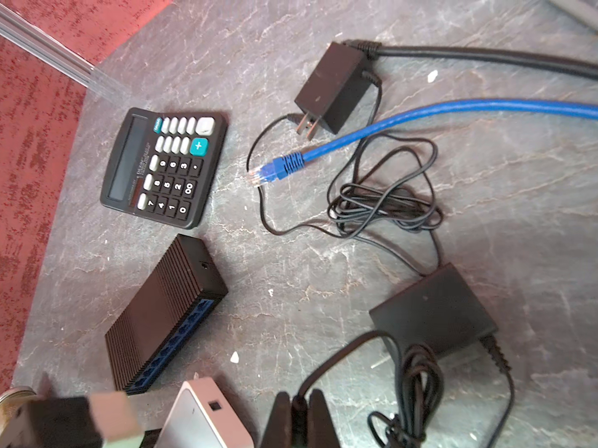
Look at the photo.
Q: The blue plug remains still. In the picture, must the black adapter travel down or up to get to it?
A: Up.
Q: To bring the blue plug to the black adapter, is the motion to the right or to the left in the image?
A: Right.
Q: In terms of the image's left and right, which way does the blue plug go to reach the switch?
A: Left.
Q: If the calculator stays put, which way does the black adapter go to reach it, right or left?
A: Left.
